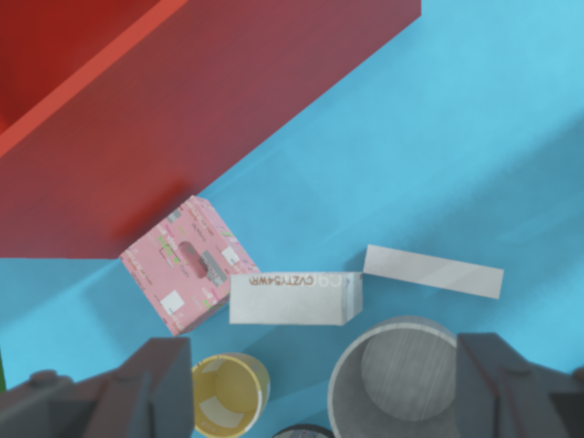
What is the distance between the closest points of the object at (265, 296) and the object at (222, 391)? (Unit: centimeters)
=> 2.8
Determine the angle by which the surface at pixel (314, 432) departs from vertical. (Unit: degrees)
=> 0
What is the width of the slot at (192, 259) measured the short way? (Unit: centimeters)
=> 1.2
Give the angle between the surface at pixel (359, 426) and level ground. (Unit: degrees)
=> 88
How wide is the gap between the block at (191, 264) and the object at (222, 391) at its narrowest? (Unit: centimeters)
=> 2.6
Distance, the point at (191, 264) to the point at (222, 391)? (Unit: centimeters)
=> 8.7
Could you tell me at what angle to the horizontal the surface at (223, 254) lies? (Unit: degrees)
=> 0
